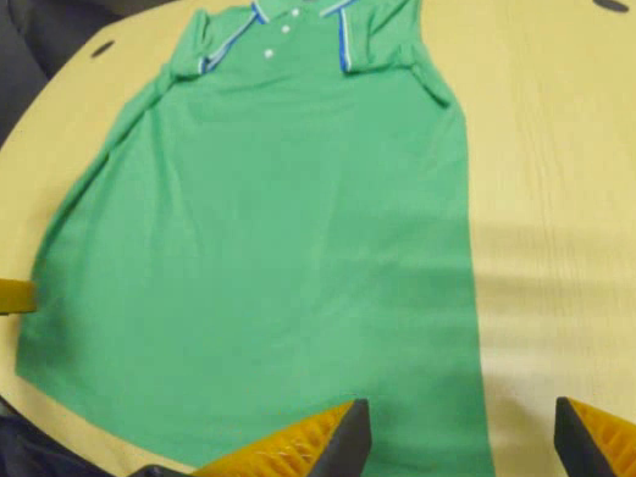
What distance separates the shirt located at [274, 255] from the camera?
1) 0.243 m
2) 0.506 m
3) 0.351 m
1
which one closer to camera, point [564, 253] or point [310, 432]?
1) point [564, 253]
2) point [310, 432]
2
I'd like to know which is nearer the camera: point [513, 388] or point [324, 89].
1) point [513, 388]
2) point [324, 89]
1
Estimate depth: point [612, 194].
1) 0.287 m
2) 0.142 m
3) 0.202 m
3
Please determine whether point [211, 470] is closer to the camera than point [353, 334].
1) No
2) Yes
2
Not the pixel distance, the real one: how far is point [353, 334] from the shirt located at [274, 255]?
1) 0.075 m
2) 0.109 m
1
